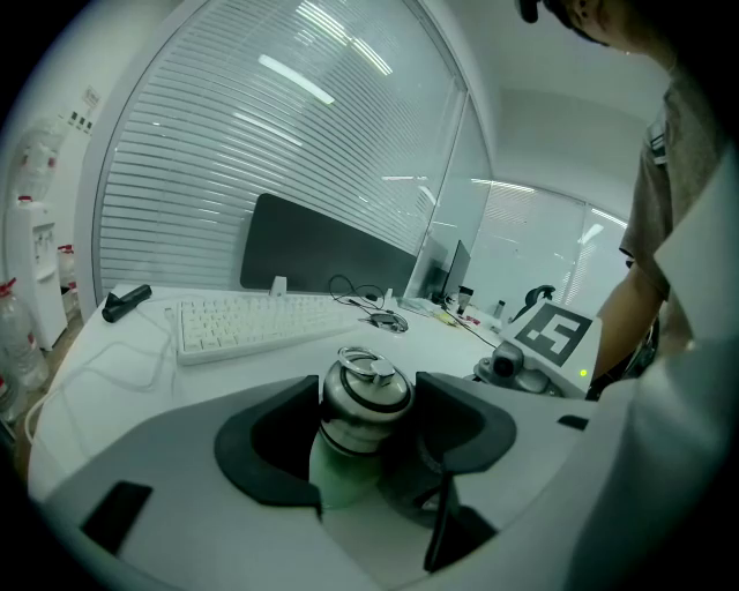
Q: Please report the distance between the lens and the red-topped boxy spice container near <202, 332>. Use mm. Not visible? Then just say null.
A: null
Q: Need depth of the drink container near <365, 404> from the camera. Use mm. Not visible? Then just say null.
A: 74 mm
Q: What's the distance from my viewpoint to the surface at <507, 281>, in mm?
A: 1701 mm
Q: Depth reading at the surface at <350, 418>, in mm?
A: 71 mm
